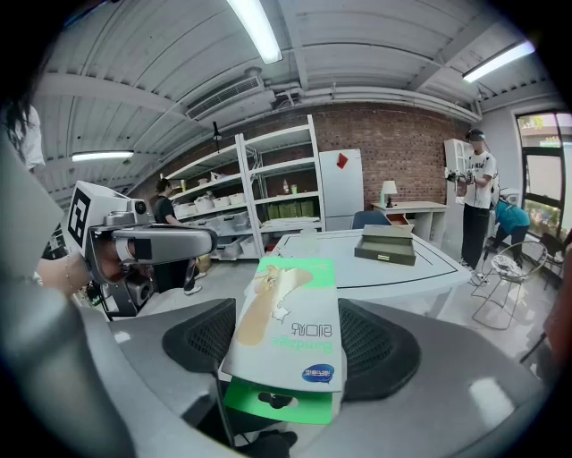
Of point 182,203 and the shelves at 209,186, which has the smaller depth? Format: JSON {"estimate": "shelves at 209,186"}
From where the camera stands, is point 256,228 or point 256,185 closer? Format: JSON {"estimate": "point 256,228"}
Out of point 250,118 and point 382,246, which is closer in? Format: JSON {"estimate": "point 382,246"}
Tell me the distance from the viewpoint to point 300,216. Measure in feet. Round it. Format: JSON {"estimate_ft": 7}
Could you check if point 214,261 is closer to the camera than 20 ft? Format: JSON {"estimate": true}
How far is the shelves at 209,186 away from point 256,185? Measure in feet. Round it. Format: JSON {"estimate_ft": 3}
